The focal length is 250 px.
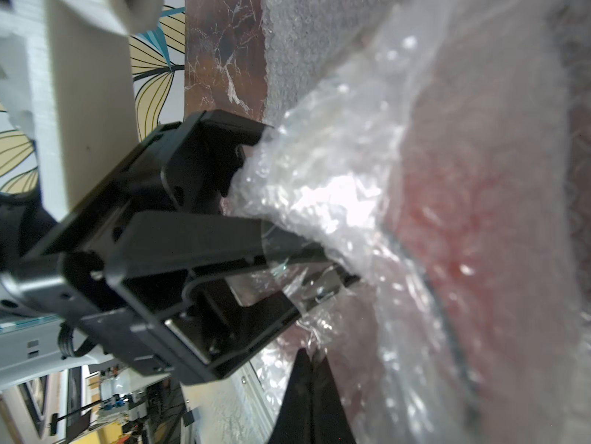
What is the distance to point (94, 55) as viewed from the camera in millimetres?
79

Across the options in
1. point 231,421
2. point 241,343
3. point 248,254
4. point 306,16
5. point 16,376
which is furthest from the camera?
point 231,421

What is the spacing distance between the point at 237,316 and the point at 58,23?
96mm

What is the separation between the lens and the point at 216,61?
0.349 meters

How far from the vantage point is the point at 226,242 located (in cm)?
7.1

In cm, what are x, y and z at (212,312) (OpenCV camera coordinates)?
(-2.9, 3.0, 9.0)

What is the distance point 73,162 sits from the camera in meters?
0.083

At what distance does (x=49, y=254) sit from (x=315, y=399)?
0.275 ft

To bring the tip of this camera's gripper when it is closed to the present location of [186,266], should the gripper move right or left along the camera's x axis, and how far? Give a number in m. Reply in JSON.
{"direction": "left", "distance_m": 0.035}

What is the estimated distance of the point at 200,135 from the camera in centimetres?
12.9

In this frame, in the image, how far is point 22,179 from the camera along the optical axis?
0.483 meters

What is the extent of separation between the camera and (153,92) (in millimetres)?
526

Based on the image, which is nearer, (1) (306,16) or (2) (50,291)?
(2) (50,291)

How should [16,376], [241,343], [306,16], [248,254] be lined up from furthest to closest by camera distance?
[16,376] > [306,16] > [241,343] > [248,254]

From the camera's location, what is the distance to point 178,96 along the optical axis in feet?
1.798

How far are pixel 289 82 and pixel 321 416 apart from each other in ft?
0.737

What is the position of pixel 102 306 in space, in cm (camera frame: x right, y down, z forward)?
(-5.7, 2.3, 7.7)

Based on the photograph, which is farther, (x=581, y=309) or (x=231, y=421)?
(x=231, y=421)

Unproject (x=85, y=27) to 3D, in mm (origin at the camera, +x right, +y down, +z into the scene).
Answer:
(-59, -51, 73)

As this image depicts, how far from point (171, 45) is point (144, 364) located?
1.922 ft

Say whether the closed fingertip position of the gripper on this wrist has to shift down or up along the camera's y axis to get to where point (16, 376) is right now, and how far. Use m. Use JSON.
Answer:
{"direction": "down", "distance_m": 0.103}

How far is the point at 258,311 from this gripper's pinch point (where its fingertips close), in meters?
0.027

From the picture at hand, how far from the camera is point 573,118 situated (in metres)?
0.084

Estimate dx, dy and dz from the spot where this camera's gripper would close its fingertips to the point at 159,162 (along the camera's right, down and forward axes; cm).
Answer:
(-5.9, -7.1, 0.4)

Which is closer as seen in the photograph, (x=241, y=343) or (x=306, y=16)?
(x=241, y=343)

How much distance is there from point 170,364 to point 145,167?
67 mm

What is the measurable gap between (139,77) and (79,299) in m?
0.571
